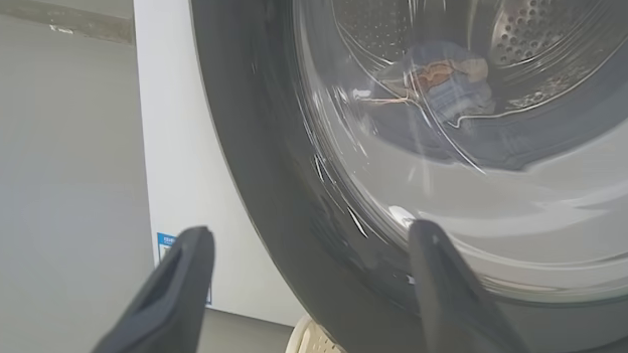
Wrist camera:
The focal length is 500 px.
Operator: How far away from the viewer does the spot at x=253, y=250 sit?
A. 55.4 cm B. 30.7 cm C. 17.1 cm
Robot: A.
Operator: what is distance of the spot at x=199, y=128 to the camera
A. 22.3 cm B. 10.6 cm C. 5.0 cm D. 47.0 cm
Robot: D.
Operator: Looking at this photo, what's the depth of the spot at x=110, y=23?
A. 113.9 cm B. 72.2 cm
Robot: A.
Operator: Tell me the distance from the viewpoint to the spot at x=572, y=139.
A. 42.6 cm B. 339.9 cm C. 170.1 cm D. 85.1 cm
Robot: A.
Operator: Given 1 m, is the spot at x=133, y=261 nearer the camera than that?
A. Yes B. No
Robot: A.
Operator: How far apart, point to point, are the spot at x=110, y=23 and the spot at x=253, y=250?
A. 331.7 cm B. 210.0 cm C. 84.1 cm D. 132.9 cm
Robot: C.
